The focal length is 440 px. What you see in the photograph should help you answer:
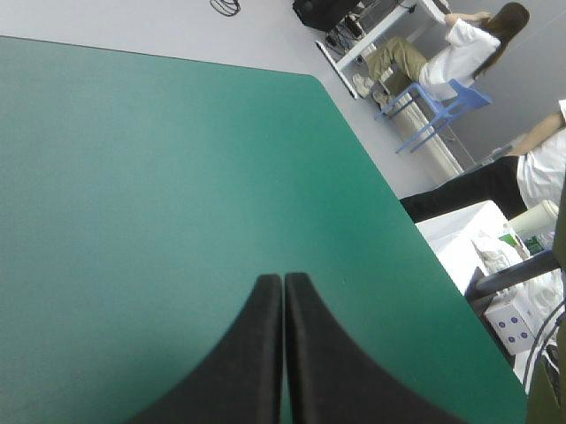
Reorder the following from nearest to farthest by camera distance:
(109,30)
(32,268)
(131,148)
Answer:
(32,268) → (131,148) → (109,30)

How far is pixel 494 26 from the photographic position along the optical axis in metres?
2.977

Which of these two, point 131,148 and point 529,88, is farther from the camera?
point 529,88

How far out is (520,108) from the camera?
3.779m

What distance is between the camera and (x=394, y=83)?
3851mm

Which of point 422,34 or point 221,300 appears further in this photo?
point 422,34

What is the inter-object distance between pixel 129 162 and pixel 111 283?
13.6cm

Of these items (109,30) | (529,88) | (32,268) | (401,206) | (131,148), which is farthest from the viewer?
(529,88)

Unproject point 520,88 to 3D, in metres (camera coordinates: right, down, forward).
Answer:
(2.029, -0.859, 3.730)

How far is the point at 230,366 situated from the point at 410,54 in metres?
3.825

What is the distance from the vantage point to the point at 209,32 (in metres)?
2.619

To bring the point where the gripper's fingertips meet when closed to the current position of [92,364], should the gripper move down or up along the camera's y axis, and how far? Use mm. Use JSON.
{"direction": "down", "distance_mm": 97}

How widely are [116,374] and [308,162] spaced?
0.437 m

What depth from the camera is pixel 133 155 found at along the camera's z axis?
1.509ft

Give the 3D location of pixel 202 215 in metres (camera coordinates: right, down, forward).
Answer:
(-0.084, 0.028, 0.480)

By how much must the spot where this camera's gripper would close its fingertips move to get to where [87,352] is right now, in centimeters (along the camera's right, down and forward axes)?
(-14.4, 8.9, 20.7)

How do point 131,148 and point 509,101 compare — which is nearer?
point 131,148

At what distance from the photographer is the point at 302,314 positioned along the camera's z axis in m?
0.092

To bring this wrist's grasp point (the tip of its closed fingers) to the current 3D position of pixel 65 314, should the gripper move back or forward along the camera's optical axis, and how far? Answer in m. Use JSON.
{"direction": "forward", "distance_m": 0.212}

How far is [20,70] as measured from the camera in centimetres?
42.7

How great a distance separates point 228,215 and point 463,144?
4077 mm

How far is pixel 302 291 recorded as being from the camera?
103mm

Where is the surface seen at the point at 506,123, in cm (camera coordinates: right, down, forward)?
(199.1, -59.1, 388.4)

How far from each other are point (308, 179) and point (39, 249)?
1.312 feet

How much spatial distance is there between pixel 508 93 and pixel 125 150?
13.210 feet

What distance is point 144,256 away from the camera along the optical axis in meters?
0.404

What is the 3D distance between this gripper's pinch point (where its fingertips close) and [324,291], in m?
0.440
